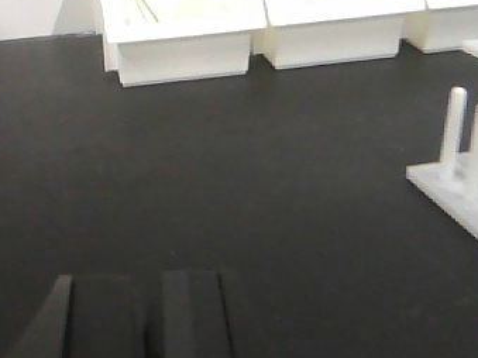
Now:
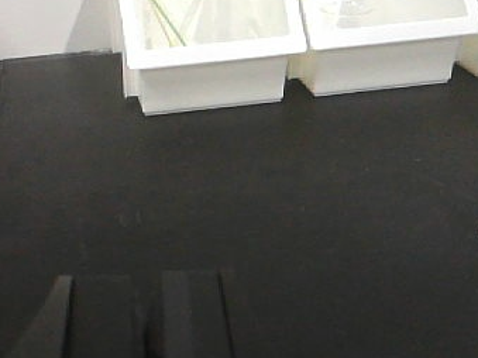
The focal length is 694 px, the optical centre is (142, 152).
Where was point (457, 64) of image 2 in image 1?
[404, 40]
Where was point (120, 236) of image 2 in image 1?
[98, 182]
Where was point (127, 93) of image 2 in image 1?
[107, 68]
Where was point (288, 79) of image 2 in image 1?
[253, 54]
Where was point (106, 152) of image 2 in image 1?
[87, 117]
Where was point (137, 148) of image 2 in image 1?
[115, 113]
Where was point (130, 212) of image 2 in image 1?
[107, 164]
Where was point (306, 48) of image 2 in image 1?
[266, 24]
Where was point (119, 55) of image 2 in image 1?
[100, 36]
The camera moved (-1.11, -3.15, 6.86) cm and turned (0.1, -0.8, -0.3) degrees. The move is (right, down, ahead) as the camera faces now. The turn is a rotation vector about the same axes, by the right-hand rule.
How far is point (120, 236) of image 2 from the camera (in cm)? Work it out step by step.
Same point in image 1: (98, 182)
Lens distortion: small
Corrected for the turn = (98, 182) rotated by (-0.1, 0.8, 0.3) degrees = (108, 183)
Parallax in y = 183 - 236 = -53 px
Pixels from centre = 183 - 152 = 31 px
Depth = (focal length * move down - pixels from centre * move ahead) / parallax = (694 * (-3.15) - 31 * 6.86) / (-53) = (-2186.1 - 212.66) / (-53) = -2398.76 / (-53) = 45.3 cm
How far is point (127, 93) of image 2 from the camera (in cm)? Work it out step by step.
Same point in image 1: (107, 68)
Lens distortion: small
Corrected for the turn = (107, 68) rotated by (-0.1, 0.8, 0.3) degrees = (117, 69)
Parallax in y = 69 - 93 = -24 px
Pixels from centre = 69 - 152 = -83 px
Depth = (focal length * move down - pixels from centre * move ahead) / parallax = (694 * (-3.15) - (-83) * 6.86) / (-24) = (-2186.1 - (-569.38)) / (-24) = -1616.72 / (-24) = 67.4 cm
